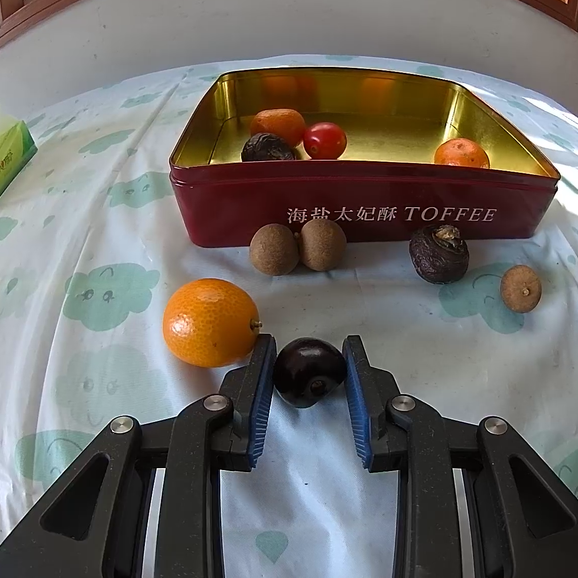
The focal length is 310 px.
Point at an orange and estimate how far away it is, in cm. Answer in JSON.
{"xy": [210, 325], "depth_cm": 10.4}
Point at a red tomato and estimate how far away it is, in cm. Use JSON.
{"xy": [323, 142], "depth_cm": 20.6}
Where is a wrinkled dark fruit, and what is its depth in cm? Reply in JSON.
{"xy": [438, 254], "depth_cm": 14.3}
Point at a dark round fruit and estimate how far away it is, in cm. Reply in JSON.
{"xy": [309, 366], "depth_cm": 10.6}
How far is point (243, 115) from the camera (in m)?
0.28
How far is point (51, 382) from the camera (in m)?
0.11
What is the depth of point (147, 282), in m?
0.15
